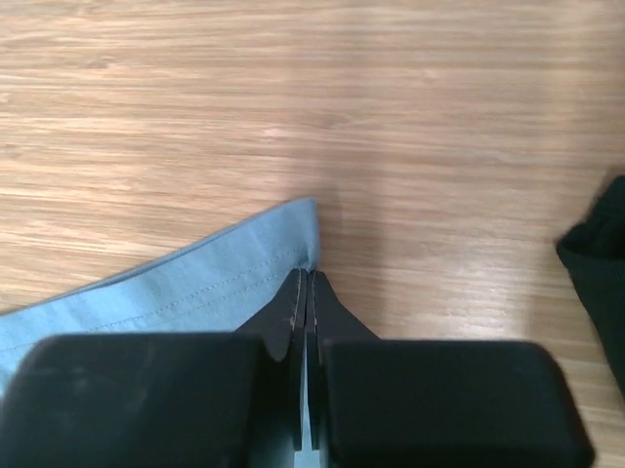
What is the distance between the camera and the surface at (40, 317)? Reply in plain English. The distance from the camera to the surface at (40, 317) comes out to 17.5 cm.
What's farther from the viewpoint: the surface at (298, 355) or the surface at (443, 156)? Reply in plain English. Comparing how far the surface at (298, 355) and the surface at (443, 156) are from the camera, the farther is the surface at (443, 156).
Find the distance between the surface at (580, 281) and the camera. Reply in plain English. Looking through the camera, the surface at (580, 281) is about 13.0 cm away.
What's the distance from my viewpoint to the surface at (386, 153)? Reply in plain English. The distance between the lens and the surface at (386, 153) is 14.0 cm.
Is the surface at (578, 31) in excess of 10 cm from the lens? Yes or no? Yes.
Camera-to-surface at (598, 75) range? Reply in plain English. The depth of the surface at (598, 75) is 12.6 cm.
